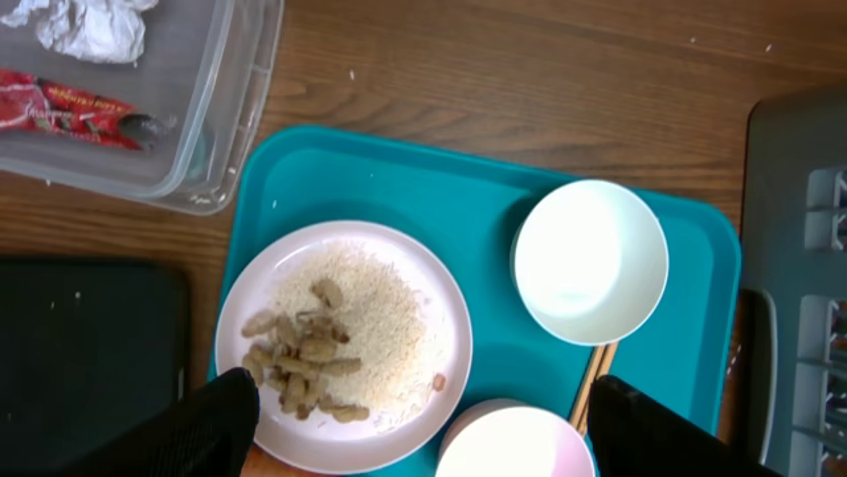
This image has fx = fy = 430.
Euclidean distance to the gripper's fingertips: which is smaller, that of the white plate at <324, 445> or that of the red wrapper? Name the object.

white plate

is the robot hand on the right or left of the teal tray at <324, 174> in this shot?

right

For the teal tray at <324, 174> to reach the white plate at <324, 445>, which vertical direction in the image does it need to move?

down

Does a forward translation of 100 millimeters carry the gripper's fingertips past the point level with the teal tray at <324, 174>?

No

